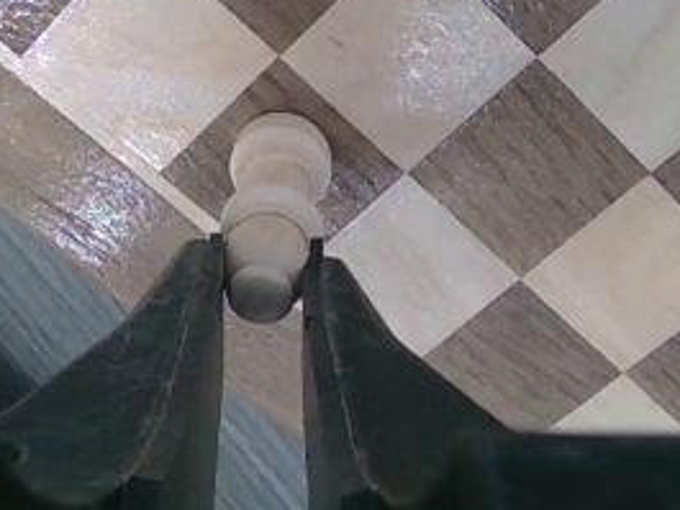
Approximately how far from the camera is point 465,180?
0.578ft

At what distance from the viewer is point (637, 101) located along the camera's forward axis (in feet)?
0.559

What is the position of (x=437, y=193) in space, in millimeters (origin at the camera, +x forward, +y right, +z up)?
(177, 17, 11)

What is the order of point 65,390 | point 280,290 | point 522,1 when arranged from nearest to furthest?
1. point 65,390
2. point 280,290
3. point 522,1

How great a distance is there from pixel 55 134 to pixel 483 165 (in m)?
0.074

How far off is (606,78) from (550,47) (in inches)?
0.45

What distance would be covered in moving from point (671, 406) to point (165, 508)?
0.154 metres

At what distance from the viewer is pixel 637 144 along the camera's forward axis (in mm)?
174

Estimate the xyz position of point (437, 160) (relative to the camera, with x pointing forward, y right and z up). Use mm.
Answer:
(174, 17, 17)

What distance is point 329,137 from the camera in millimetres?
171

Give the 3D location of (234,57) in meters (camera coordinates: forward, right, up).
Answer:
(0.162, -0.017, 0.033)

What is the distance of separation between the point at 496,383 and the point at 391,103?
6.2cm

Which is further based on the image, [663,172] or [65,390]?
[663,172]

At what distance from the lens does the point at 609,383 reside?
0.657 ft

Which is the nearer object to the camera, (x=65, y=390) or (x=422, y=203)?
(x=65, y=390)

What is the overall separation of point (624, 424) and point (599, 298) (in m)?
0.031

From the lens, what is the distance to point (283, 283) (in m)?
0.139

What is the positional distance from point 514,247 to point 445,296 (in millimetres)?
16

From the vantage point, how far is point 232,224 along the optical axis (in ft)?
0.489

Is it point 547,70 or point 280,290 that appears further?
point 547,70

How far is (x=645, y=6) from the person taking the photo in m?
0.162

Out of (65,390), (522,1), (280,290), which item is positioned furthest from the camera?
(522,1)

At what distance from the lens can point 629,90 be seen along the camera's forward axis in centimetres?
16.9
